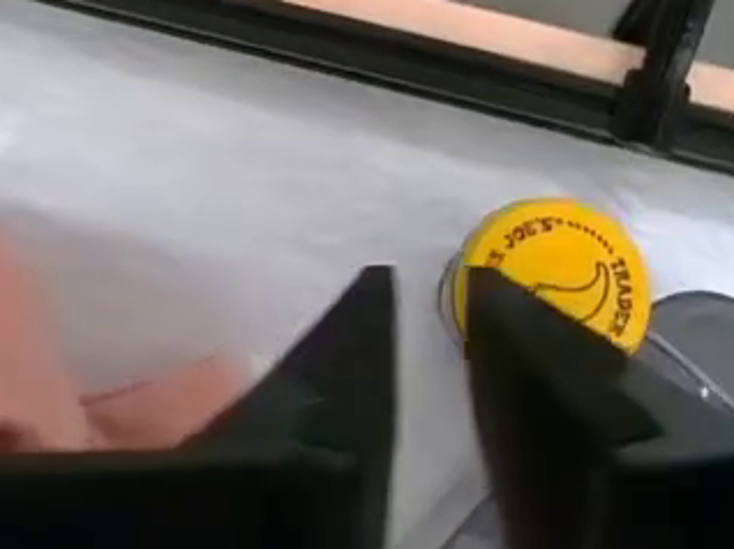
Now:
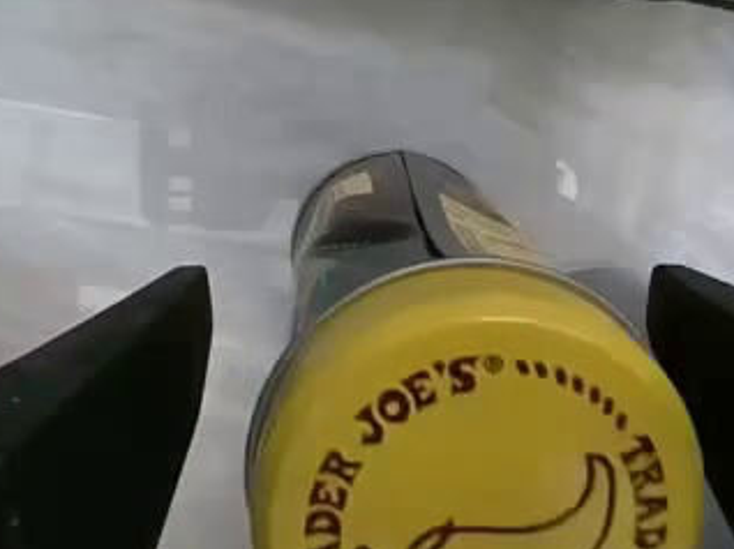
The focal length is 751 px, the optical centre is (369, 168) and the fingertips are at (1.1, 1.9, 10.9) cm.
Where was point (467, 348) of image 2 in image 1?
[549, 213]
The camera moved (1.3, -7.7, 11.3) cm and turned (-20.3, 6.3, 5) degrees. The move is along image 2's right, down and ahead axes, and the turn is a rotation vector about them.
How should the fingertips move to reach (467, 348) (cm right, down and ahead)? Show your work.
Same point in image 1: (549, 213)
Lens distortion: small
Corrected for the turn = (549, 213) rotated by (20.3, -6.3, -5) degrees = (460, -71)
Parallax in y = -71 − 348 = -419 px
Pixels from centre = -71 − 168 = -239 px
Depth = (focal length × move down − pixels from centre × move ahead) ÷ parallax = (751 × (-7.7) − (-239) × 11.3) ÷ (-419) = (-5782.7 − (-2700.7)) ÷ (-419) = -3082 ÷ (-419) = 7.4 cm
Right of the camera = (x − centre x) × depth ÷ focal length = (467 − 369) × 7.4 ÷ 751 = 1.0 cm
Down from the camera = (y − centre y) × depth ÷ focal length = (348 − 168) × 7.4 ÷ 751 = 1.8 cm
From the fingertips = (right, down, depth) − fingertips = (1.0, 1.8, 7.4) − (1.1, 1.9, 10.9) = (-0.1, -0.1, -3.5) cm
Between the fingers? maybe
